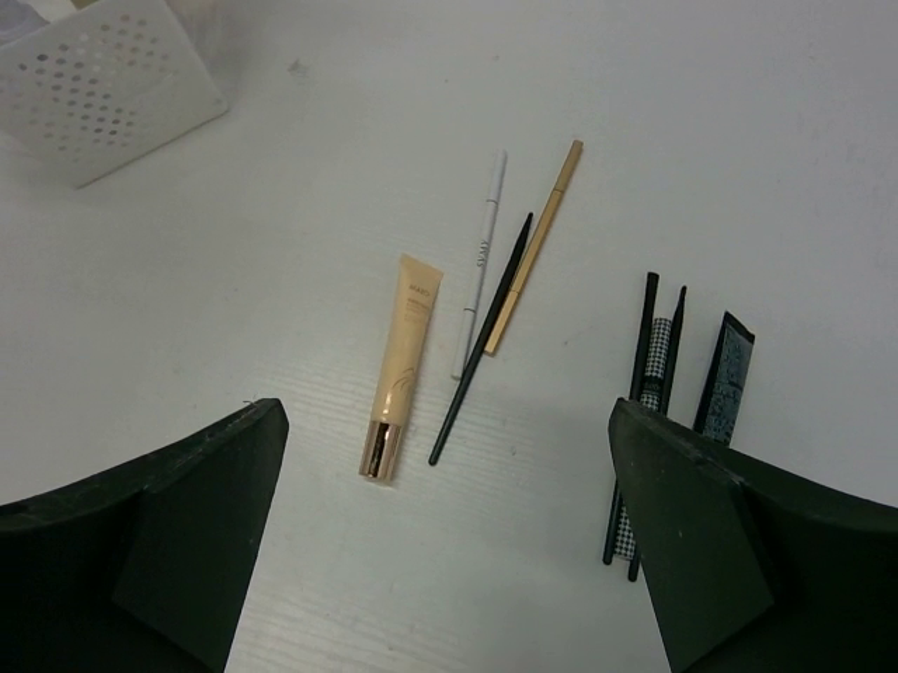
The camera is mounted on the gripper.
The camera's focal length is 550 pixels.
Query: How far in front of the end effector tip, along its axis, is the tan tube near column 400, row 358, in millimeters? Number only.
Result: 104
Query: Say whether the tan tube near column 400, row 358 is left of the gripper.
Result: Yes.
